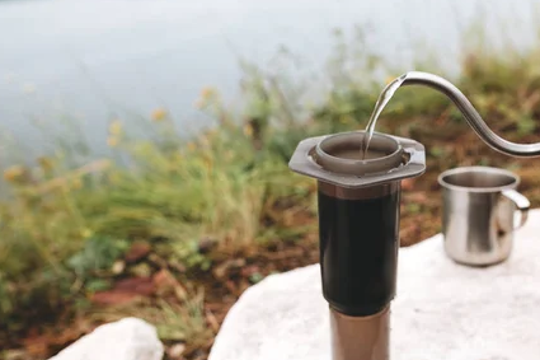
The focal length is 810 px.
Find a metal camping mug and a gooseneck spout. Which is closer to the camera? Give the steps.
Metal camping mug: at (480, 214), depth ≈ 81.8 cm
Gooseneck spout: at (477, 117), depth ≈ 57.9 cm
Comparison: 57.9 < 81.8
Closer to the camera: gooseneck spout
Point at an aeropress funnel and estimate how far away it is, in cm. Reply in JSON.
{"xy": [358, 267], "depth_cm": 58.7}
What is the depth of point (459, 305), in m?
0.80
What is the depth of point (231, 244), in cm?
107.7
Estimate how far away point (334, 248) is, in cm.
58.7
